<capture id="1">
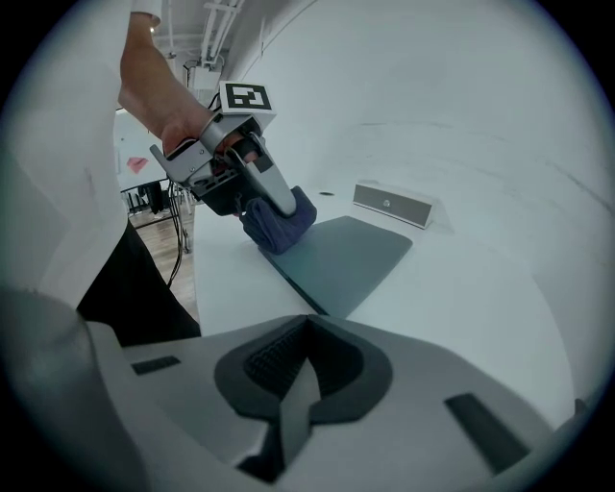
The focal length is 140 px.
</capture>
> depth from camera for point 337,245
19.1 cm
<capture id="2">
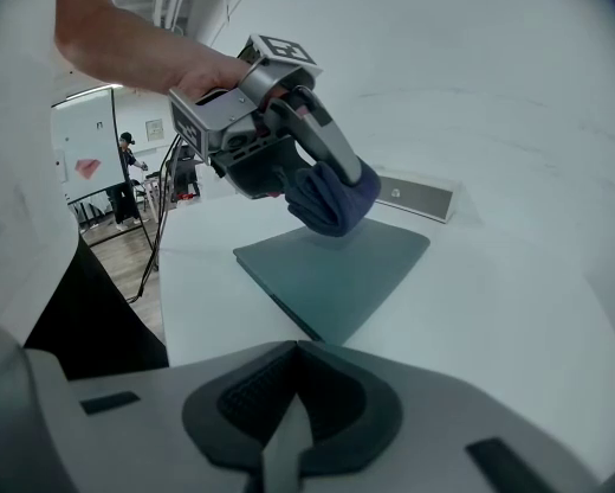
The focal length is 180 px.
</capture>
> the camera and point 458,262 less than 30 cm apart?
yes
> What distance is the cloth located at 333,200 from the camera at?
14.7 cm
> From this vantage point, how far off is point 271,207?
36.8 cm
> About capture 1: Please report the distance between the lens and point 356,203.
44.9 cm
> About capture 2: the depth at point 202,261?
18.9 cm
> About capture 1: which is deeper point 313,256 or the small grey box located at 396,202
the small grey box located at 396,202
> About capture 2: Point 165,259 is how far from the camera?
19.0 cm
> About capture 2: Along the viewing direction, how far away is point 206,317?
12.1 cm
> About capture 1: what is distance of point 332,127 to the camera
52.9 cm
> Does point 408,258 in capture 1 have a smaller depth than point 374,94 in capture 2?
yes
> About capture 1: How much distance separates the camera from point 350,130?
47.1 cm
